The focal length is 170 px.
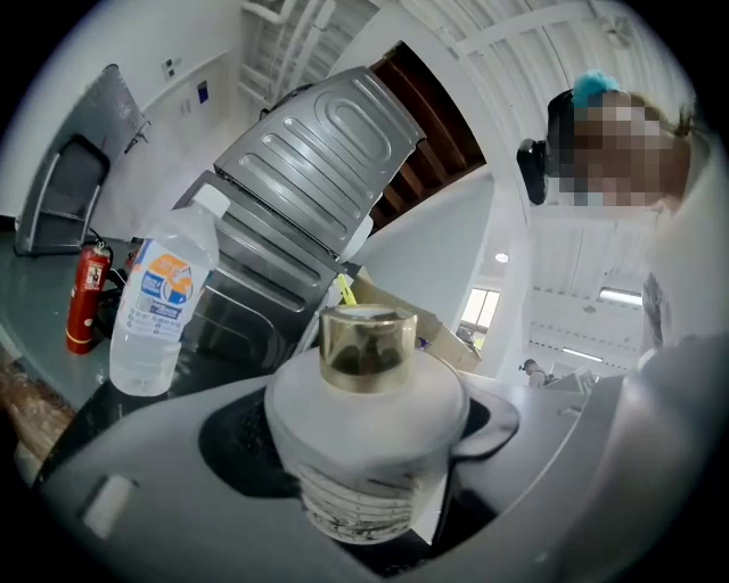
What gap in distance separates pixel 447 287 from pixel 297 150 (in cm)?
117.1

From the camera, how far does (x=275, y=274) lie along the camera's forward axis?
0.471m

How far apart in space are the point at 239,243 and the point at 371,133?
63.9cm

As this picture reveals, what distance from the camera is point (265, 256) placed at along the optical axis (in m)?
0.448

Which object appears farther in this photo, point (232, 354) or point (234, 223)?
point (232, 354)

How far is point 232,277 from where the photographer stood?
1.331ft

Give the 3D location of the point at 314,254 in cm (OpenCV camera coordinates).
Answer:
(-15.3, -11.0, 52.8)

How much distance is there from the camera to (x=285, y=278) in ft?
1.604

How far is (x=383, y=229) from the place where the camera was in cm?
205.3

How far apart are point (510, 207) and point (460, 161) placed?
0.714 m

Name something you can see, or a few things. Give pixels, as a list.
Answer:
- pale bottle [366, 421]

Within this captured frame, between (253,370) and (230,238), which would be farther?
(253,370)

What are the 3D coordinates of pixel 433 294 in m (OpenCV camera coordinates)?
(0.521, 0.040, 1.222)

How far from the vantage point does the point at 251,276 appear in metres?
0.435

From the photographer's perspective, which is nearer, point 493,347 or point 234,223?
point 234,223

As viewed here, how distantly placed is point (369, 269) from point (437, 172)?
1282mm

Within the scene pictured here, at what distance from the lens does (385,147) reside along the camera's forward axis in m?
0.597

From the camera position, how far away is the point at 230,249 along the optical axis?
391 millimetres
